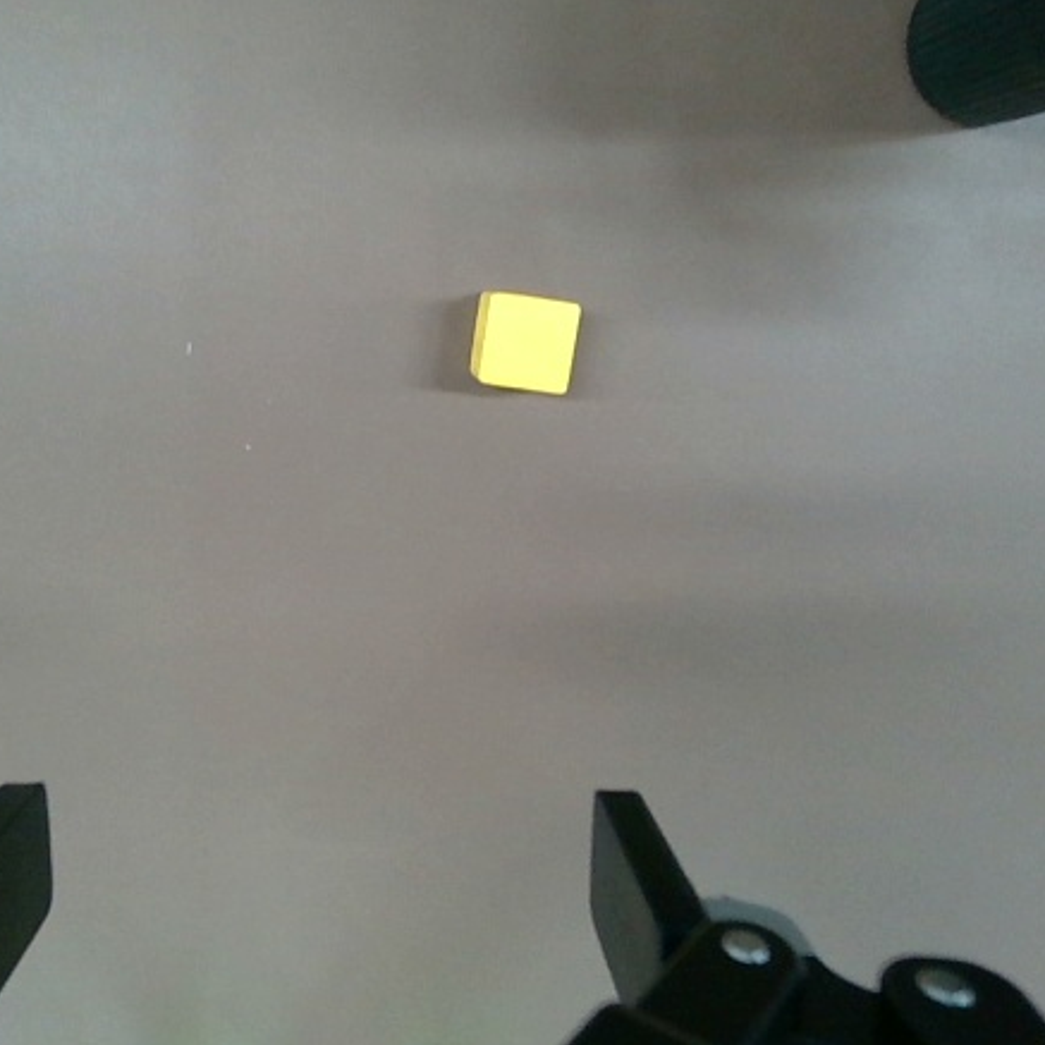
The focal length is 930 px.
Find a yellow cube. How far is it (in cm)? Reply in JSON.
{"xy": [524, 335], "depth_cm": 50.2}
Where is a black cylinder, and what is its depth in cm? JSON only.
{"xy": [1031, 25], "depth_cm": 42.0}
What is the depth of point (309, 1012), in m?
0.642
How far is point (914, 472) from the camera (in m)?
0.573
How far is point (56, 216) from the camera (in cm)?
53.1
